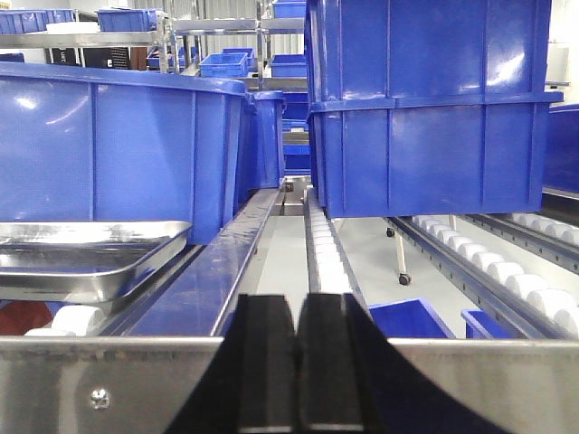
> Camera-wise, pixel x=254, y=416 or the blue bin seen at x=109, y=153, which is closer? Answer in a sentence.
Pixel x=254, y=416 sits closer.
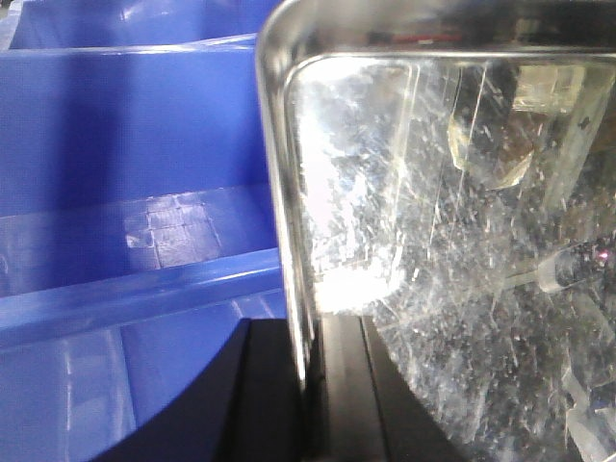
> Camera-wise, the blue bins seen at x=126, y=192 or pixel x=564, y=224, which is closer? Answer in a sentence.
Pixel x=564, y=224 sits closer.
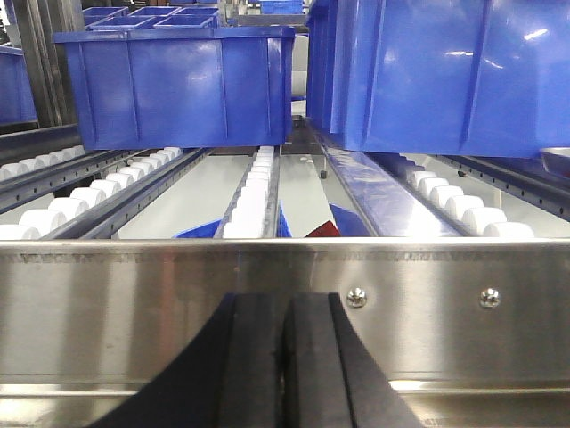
> Camera-wise, pixel x=557, y=85 or pixel x=480, y=279, which is closer? Answer in a sentence.
Pixel x=480, y=279 sits closer.
